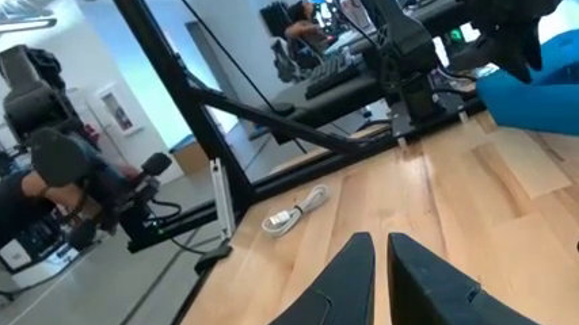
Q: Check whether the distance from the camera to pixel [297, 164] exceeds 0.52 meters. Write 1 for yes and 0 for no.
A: 1
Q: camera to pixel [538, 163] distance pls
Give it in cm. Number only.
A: 45.7
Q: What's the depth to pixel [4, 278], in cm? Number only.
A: 408.3
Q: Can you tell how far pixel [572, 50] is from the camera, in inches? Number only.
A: 24.3
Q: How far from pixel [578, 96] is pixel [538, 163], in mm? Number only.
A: 81
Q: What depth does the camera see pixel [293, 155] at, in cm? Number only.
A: 97.6
